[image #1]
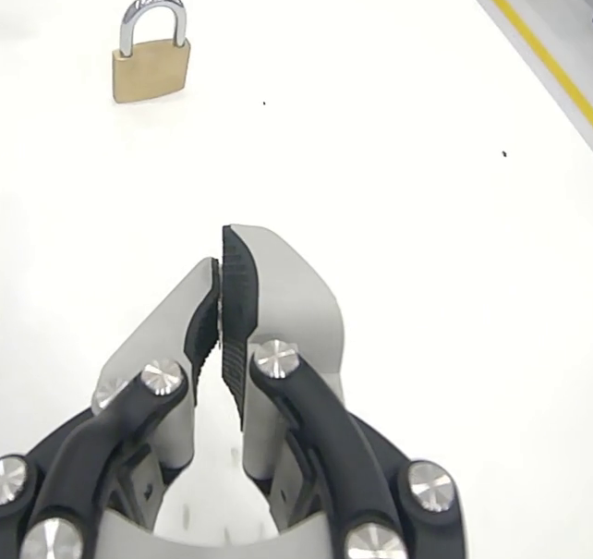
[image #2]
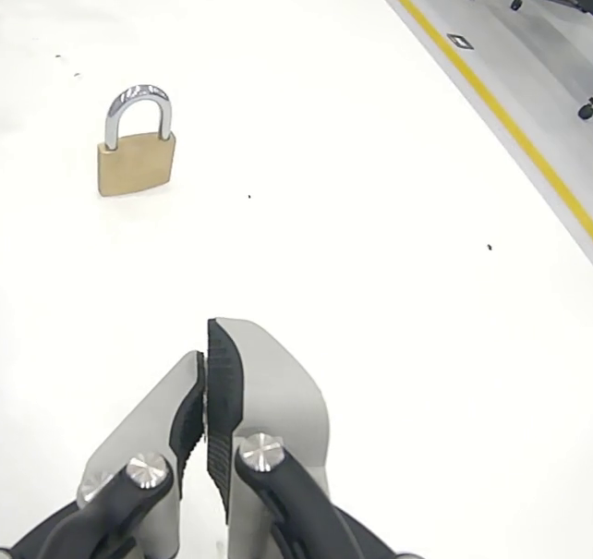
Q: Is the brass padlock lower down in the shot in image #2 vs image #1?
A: yes
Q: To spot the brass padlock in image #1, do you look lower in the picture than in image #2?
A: no
